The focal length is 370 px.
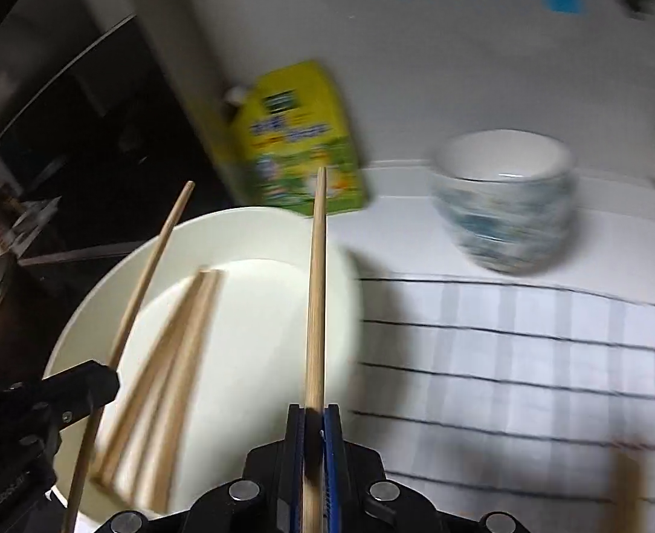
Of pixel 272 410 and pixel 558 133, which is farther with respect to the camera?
pixel 558 133

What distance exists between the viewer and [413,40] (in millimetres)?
300

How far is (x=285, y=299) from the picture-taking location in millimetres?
317

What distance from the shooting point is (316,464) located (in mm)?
104

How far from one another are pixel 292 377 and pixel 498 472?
0.527 ft

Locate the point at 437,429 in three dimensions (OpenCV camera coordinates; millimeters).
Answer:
(76, 107, 225)

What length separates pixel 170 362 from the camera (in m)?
0.301

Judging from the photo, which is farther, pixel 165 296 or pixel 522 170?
pixel 165 296

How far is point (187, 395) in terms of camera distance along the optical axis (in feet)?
0.891

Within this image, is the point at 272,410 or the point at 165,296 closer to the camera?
the point at 272,410

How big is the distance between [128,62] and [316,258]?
1.022ft

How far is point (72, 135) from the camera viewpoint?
0.389 m

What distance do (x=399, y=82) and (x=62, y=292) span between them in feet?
1.564

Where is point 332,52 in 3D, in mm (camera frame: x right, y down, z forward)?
(7, -218, 332)

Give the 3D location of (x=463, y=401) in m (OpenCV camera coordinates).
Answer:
(0.096, 0.091, 0.235)

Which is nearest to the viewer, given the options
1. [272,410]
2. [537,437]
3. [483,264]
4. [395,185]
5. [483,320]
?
[537,437]

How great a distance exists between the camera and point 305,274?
1.079 ft

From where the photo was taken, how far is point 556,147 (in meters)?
0.250

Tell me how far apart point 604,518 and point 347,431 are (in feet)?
0.643

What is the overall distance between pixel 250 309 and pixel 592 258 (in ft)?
1.073

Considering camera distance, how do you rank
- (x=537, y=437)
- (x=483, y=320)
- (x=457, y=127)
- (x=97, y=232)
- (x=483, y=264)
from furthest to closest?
(x=97, y=232) → (x=457, y=127) → (x=483, y=264) → (x=483, y=320) → (x=537, y=437)

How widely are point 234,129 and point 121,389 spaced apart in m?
0.304

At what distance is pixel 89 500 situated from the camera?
18.4 cm
